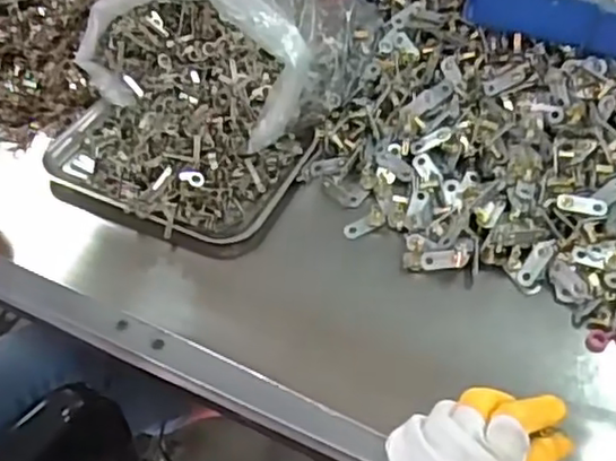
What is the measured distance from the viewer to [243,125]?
60.0cm

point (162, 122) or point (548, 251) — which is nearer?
point (548, 251)

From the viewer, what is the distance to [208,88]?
627 millimetres

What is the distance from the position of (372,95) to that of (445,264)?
17.4cm

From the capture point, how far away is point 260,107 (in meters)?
0.600

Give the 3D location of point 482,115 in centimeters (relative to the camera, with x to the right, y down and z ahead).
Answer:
(13.7, -9.1, 59.5)

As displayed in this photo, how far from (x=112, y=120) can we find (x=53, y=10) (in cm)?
17.1

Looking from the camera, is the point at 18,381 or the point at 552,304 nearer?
the point at 552,304

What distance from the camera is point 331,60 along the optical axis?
626 millimetres

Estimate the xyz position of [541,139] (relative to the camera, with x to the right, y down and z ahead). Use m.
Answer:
(0.177, -0.069, 0.574)

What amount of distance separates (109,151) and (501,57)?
0.330 m

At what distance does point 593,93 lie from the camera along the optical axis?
1.905 ft

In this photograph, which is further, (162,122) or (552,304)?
(162,122)

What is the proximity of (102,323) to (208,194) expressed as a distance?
0.425 feet

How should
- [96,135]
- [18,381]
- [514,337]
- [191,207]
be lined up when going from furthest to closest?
[18,381] > [96,135] > [191,207] > [514,337]

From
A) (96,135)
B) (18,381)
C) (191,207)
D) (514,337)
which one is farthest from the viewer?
(18,381)

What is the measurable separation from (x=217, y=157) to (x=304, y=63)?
0.100 meters

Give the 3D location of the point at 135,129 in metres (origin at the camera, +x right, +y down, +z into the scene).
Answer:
(-0.145, -0.085, 0.617)

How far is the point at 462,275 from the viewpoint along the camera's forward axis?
0.522 meters

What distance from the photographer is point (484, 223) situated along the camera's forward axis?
53.7cm

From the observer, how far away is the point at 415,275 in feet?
1.739

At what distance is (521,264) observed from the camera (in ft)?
1.701

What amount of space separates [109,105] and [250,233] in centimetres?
19.3
